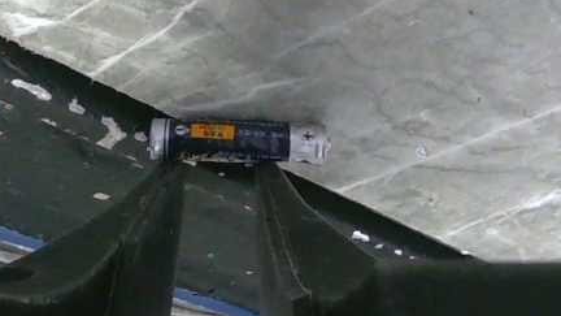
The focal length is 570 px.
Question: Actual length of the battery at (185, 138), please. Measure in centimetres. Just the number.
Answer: 4

